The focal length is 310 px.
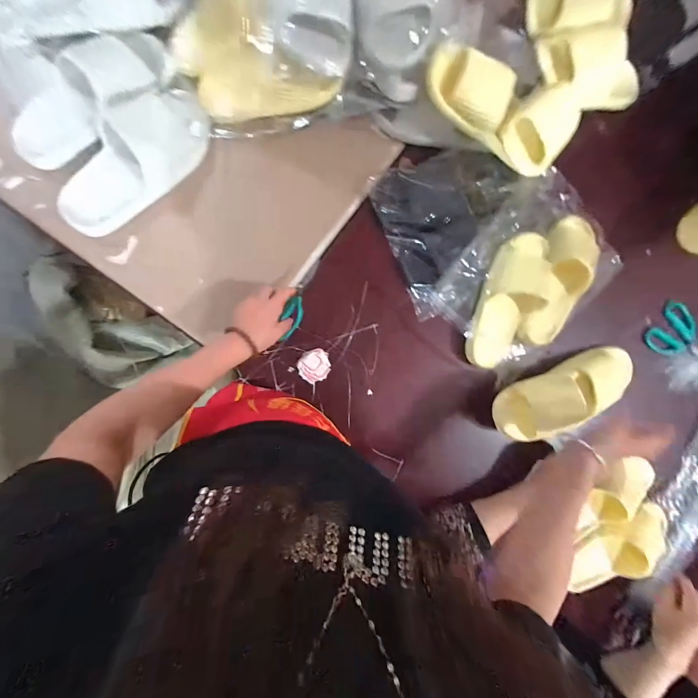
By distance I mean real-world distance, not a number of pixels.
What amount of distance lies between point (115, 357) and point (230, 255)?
0.54 m

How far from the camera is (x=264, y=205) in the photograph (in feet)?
1.82

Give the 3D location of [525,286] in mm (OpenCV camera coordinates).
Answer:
(314, -109, 554)

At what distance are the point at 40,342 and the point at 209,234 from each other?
1.873 ft

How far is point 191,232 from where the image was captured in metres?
0.53

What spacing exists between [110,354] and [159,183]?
54.2 centimetres

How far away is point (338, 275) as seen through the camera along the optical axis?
0.61m

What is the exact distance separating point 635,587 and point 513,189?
77.5cm

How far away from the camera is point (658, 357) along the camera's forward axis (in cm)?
62.9

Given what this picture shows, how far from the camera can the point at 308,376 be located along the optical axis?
22.10 inches

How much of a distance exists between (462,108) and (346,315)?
37.7 cm

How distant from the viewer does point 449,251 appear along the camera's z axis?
53.2 cm

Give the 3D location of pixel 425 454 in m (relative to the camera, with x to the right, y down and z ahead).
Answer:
(0.144, 0.202, 0.586)

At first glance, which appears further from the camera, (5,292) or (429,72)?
(5,292)

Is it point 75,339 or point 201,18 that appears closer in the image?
point 201,18

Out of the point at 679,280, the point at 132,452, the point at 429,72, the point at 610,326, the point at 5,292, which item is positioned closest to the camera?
the point at 132,452

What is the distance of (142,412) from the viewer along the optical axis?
1.058 feet

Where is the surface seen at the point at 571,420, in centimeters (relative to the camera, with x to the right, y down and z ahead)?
(36.9, 12.0, 51.5)

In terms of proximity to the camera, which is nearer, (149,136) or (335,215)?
(149,136)

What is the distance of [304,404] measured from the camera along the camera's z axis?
0.46 metres

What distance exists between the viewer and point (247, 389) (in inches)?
20.66

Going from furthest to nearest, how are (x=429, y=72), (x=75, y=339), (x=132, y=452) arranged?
(x=75, y=339) → (x=429, y=72) → (x=132, y=452)

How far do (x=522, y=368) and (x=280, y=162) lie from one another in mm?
570
